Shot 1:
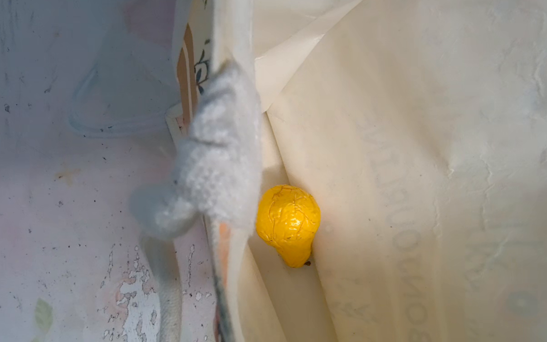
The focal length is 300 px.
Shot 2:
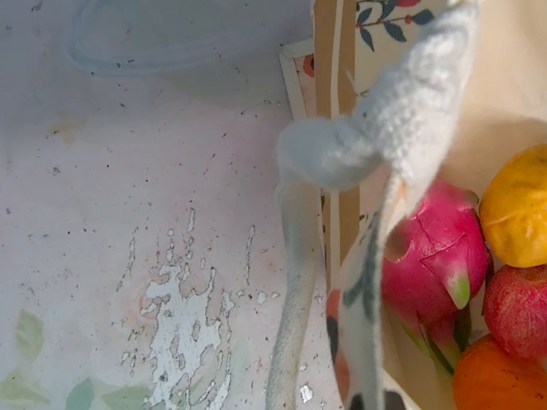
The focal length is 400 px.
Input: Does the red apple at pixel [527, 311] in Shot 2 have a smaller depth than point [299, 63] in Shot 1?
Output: yes
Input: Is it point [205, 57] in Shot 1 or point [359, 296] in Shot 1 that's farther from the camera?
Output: point [359, 296] in Shot 1
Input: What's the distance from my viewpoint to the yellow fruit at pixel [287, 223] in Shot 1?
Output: approx. 0.286 meters
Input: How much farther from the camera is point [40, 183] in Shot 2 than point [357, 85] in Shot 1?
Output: 0.083 meters
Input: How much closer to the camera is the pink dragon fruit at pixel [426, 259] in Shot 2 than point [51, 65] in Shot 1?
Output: 0.095 meters
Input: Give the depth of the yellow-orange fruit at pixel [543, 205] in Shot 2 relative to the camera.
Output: approx. 0.201 meters
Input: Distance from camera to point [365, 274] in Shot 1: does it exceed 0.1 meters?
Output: yes
